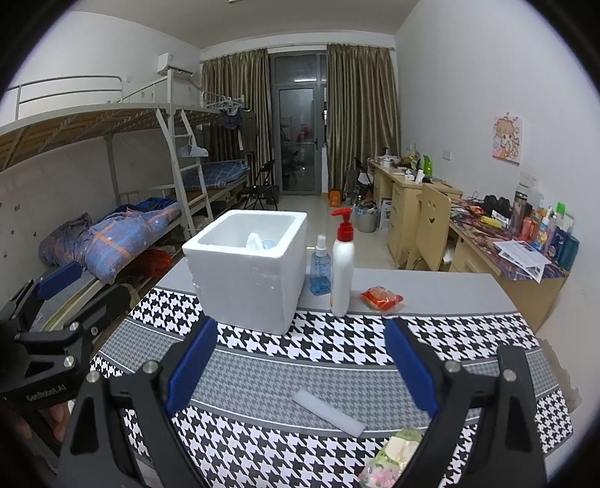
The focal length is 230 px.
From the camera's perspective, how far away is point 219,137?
347.3cm

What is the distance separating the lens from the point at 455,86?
1279mm

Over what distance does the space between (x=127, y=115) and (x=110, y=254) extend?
4.095ft

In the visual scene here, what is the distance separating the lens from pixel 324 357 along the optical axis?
1.125 ft

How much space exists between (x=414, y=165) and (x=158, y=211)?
276.6 centimetres

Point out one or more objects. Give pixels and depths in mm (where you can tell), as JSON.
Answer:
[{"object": "white foam strip", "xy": [329, 413], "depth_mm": 247}, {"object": "small blue spray bottle", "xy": [320, 267], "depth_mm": 456}, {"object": "green-and-pink wrapped soft pack", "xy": [390, 458]}, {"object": "white square foam box", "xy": [246, 270], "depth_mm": 327}, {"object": "houndstooth-patterned cloth", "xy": [338, 349], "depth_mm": 355}, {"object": "red-orange packet", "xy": [381, 298], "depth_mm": 427}]

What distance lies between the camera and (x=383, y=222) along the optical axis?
2.546 metres

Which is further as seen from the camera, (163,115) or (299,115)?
(299,115)

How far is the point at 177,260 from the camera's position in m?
2.100

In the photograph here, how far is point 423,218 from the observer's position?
3.931ft

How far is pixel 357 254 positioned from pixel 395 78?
3.125 metres

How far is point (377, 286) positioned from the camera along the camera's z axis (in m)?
0.475

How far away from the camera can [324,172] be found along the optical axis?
3743mm

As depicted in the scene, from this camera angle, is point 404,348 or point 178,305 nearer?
point 404,348

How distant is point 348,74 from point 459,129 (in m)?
2.312

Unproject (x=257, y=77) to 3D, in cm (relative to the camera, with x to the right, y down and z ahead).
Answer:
(-69.5, -292.8, 288.4)

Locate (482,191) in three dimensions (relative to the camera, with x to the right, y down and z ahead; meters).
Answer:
(1.343, -0.478, 1.255)

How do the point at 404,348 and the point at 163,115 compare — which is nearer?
the point at 404,348
